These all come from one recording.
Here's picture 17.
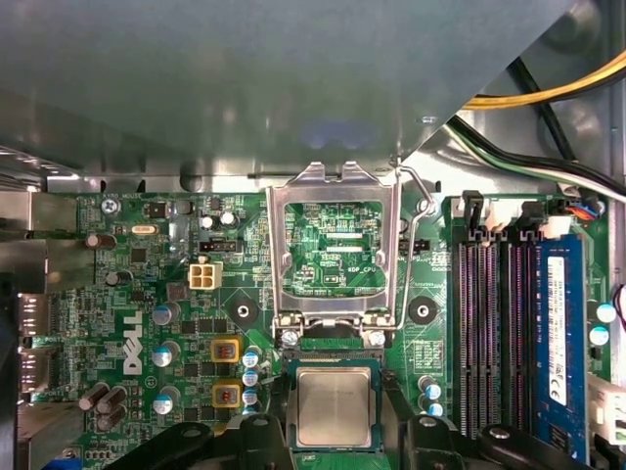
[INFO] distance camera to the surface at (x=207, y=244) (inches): 6.3
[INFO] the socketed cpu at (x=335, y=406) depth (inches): 6.1
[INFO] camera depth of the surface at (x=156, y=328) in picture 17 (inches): 6.4
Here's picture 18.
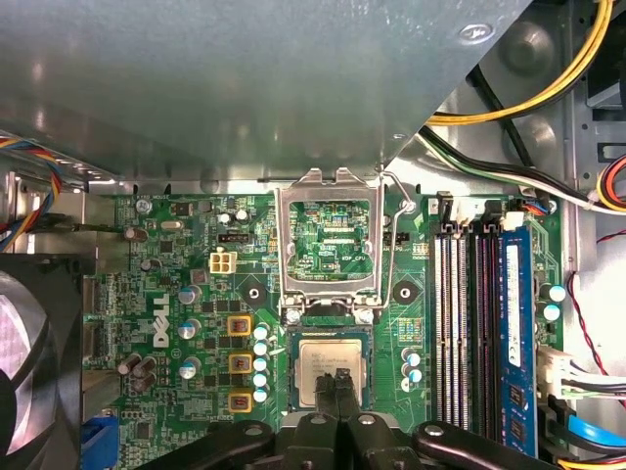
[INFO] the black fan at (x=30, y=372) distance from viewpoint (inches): 5.1
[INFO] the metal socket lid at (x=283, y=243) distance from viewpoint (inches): 7.2
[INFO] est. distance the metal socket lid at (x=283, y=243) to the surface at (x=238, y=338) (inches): 2.1
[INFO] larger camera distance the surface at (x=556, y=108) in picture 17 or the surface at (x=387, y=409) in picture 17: surface at (x=556, y=108) in picture 17
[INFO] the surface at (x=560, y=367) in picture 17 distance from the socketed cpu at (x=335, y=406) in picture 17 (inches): 3.4
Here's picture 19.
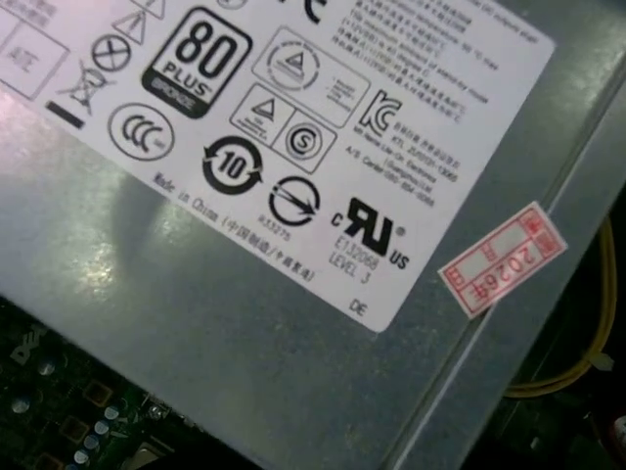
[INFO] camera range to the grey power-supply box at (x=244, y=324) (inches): 1.7
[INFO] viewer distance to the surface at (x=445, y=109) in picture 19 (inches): 1.8
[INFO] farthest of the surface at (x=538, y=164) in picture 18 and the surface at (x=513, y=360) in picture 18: surface at (x=538, y=164) in picture 18
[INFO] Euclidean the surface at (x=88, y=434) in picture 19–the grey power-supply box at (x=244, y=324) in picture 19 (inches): 6.9
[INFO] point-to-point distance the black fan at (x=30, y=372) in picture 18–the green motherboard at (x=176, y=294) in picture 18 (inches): 2.8
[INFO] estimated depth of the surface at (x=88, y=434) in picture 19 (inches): 6.7
